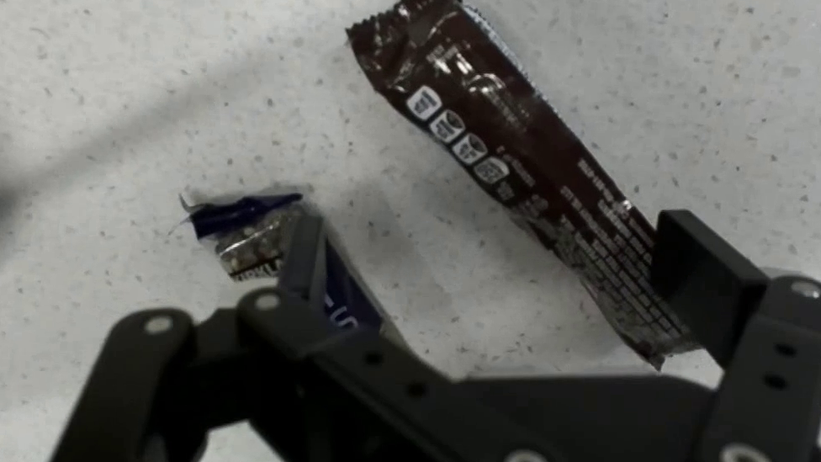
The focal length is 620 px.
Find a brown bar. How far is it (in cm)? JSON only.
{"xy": [524, 163], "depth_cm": 15.8}
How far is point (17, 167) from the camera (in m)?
0.22
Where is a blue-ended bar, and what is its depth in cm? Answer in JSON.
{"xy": [251, 239], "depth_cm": 20.0}
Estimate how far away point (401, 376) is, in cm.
8.9
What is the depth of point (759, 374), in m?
0.09
